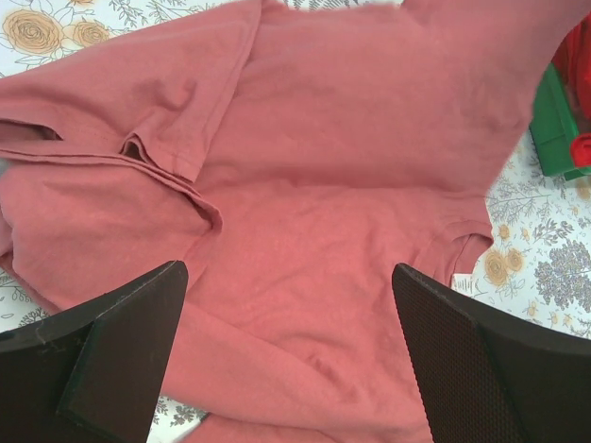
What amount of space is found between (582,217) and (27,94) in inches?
28.55

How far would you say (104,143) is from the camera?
273mm

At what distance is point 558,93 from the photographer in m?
0.525

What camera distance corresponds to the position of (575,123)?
51.5cm

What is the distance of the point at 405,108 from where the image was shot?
370mm

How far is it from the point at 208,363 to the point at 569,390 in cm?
26.9

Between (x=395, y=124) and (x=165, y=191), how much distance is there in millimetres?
232

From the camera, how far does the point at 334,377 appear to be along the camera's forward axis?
332 millimetres

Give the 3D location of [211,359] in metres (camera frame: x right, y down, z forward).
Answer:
(-0.066, 0.108, 0.287)

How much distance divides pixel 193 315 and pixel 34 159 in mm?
155

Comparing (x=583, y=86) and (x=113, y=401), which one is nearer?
(x=113, y=401)

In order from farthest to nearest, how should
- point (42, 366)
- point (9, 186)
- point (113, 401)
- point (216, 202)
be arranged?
point (216, 202) → point (9, 186) → point (113, 401) → point (42, 366)

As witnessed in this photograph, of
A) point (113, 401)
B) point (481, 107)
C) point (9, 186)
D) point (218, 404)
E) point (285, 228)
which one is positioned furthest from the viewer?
point (481, 107)

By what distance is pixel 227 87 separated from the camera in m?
0.302

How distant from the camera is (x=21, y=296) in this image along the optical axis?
0.245 metres

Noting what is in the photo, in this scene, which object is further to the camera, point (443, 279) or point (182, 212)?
point (443, 279)

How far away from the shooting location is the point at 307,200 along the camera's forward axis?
0.364 meters

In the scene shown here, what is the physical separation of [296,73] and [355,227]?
15.9 centimetres

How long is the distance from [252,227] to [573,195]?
545 mm

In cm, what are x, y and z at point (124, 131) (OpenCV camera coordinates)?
(-13.1, -6.8, 28.0)

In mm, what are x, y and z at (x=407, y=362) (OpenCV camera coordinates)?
(112, 141, 369)

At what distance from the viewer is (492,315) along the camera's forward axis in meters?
0.091

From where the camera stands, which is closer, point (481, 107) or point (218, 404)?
point (218, 404)
